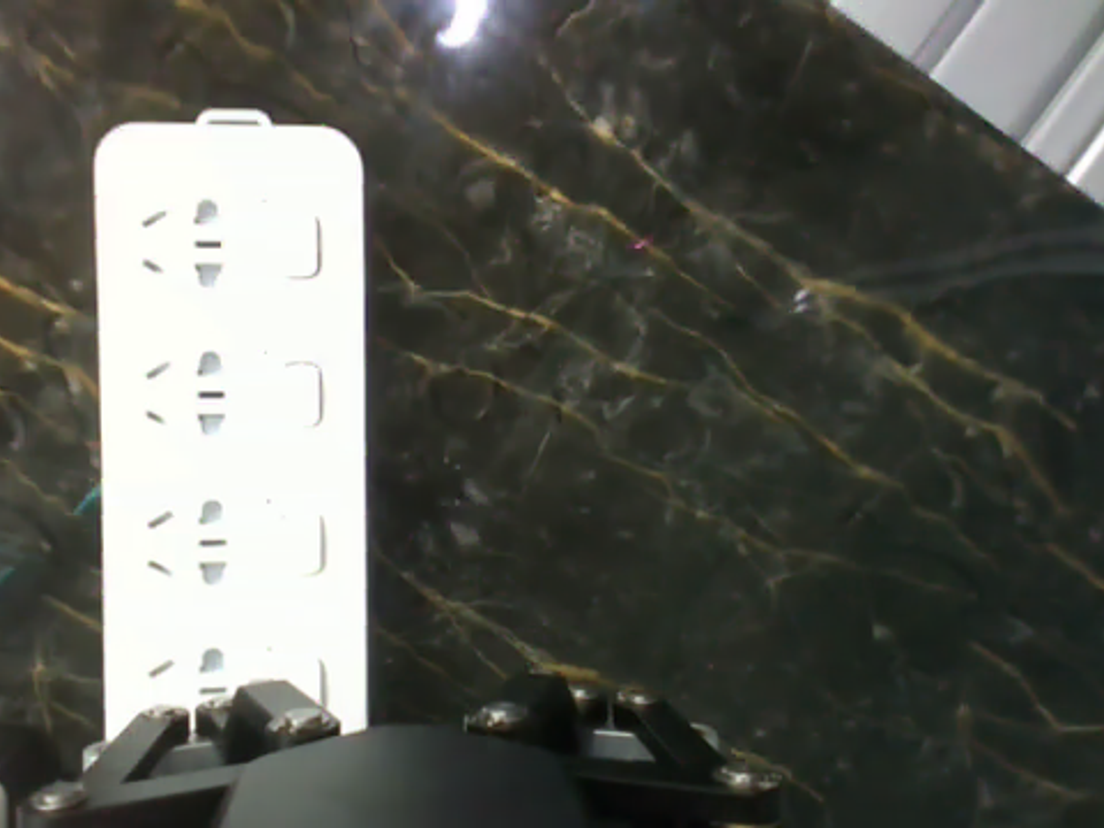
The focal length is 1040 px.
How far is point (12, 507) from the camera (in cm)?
31.4
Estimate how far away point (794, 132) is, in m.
0.329
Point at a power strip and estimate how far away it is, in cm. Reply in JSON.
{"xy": [231, 415], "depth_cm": 28.9}
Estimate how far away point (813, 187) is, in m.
0.330
